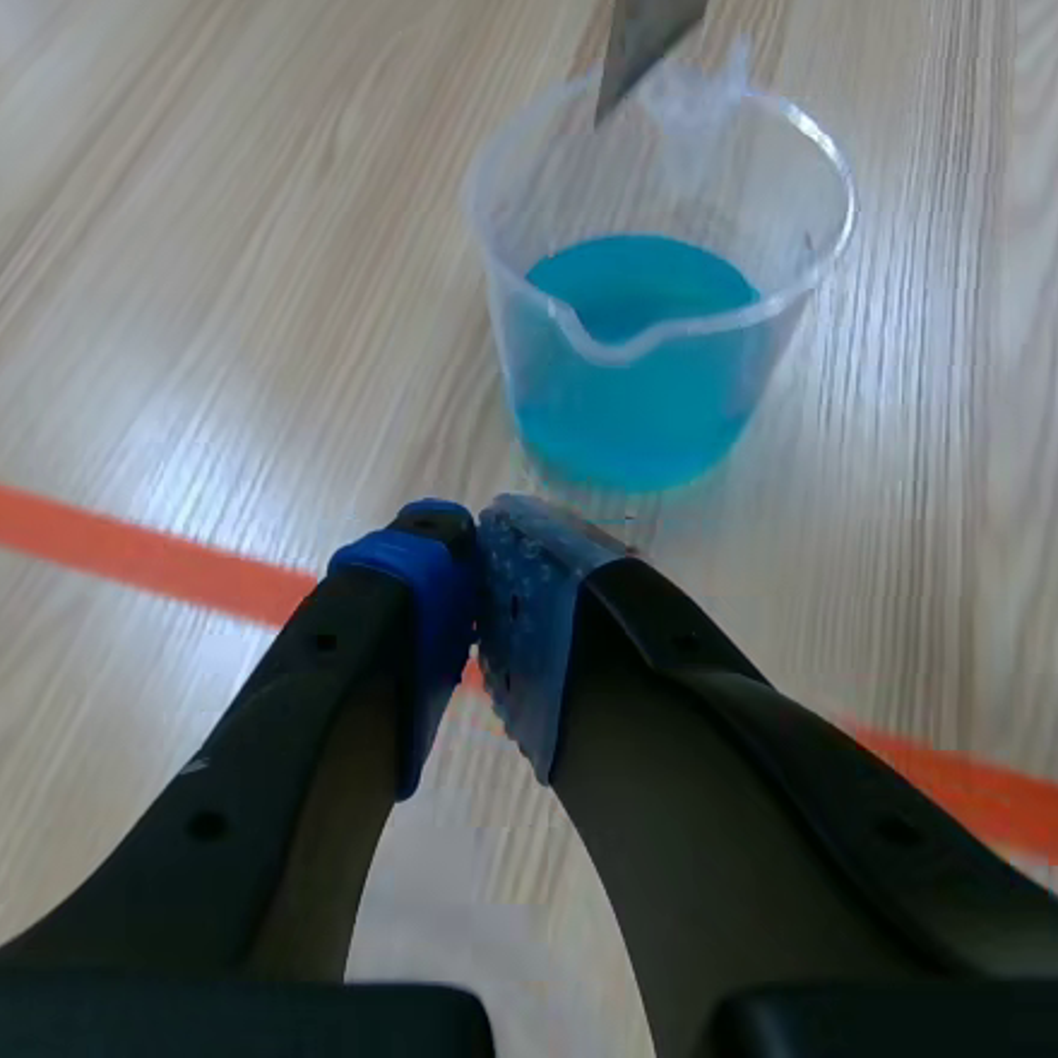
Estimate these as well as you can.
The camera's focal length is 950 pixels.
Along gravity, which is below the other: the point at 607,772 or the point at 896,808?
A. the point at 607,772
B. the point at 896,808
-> A. the point at 607,772
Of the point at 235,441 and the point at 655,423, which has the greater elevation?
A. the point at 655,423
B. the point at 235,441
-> A. the point at 655,423
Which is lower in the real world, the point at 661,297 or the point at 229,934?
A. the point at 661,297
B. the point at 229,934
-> A. the point at 661,297
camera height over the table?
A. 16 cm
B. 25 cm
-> B. 25 cm
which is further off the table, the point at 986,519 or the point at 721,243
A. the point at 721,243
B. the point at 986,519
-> A. the point at 721,243
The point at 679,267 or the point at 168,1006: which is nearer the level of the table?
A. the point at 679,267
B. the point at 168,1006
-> A. the point at 679,267
